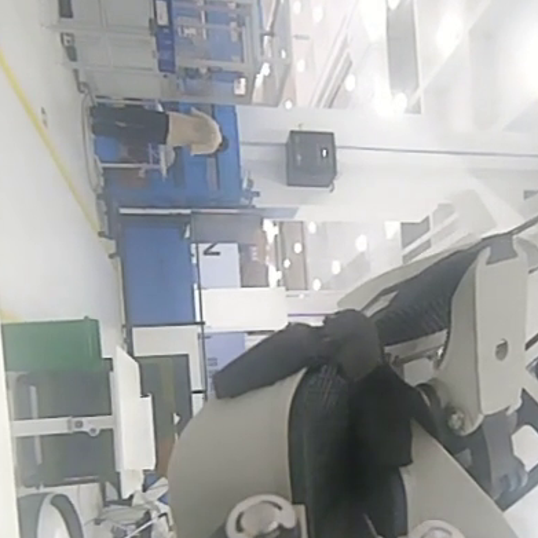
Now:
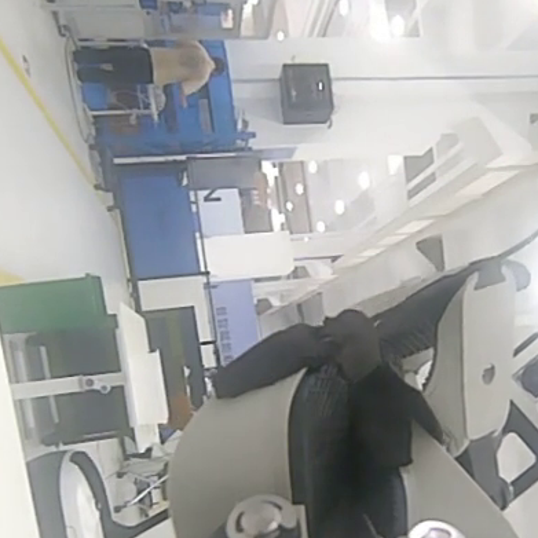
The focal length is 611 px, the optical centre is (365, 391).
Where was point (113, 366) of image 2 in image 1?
[104, 409]
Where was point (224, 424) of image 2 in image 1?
moved
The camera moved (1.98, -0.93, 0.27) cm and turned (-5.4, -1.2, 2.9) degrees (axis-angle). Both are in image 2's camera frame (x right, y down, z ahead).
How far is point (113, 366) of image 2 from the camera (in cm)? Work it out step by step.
In image 1: (104, 409)
Lens distortion: small
Corrected for the turn = (104, 409) rotated by (5.4, 1.2, -2.9) degrees = (119, 364)
Disparity in x = 119 - 113 = 6 px, too small to triangulate
Depth ≈ 240.2 cm
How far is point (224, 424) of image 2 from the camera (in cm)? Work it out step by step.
In image 1: it moved, so can't triangulate
Depth ≈ 13.5 cm
